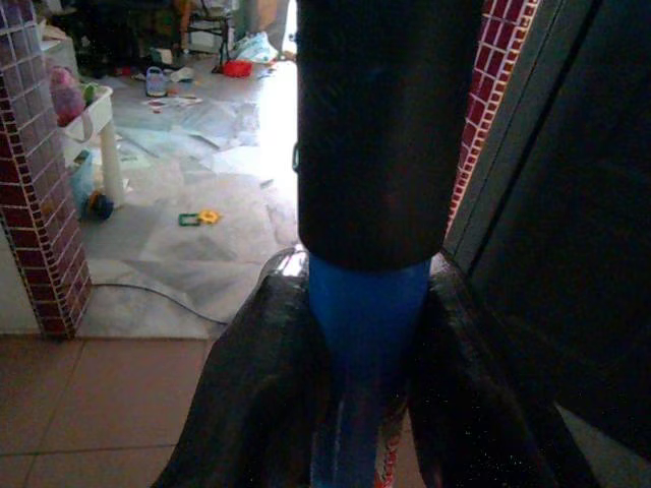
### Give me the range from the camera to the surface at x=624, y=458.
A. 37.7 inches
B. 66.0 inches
A. 37.7 inches

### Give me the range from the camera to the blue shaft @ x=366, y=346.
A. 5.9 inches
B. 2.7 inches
B. 2.7 inches

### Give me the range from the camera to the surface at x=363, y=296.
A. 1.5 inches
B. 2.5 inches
B. 2.5 inches

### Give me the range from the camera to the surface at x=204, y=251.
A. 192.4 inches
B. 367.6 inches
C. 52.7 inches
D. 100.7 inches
C. 52.7 inches

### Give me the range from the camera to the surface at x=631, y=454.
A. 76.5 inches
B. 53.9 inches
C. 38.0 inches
C. 38.0 inches

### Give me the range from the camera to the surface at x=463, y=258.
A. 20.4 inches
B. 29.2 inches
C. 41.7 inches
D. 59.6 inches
C. 41.7 inches

